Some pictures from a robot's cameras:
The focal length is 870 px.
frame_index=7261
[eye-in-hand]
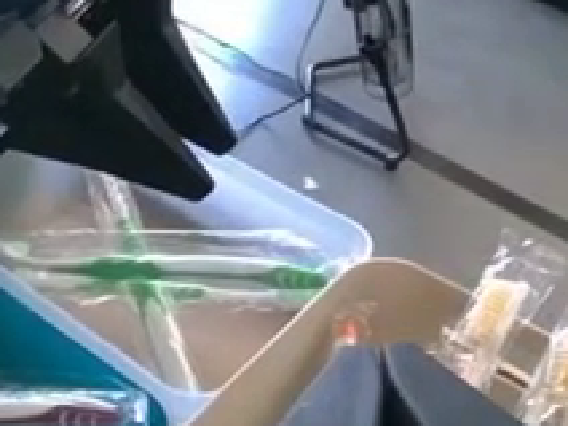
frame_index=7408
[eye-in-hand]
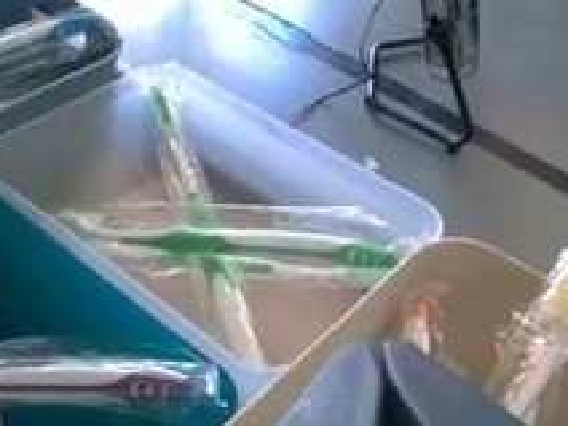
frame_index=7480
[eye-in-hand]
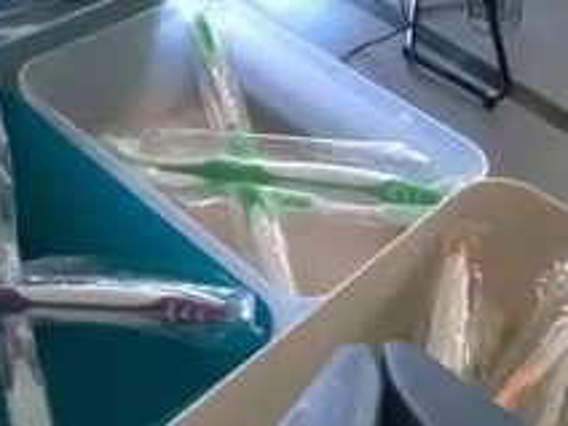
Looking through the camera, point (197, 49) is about 0.4 m away.
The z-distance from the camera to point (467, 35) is 2.2 m.
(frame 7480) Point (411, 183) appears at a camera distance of 0.4 m.
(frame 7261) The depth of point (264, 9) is 2.6 m.
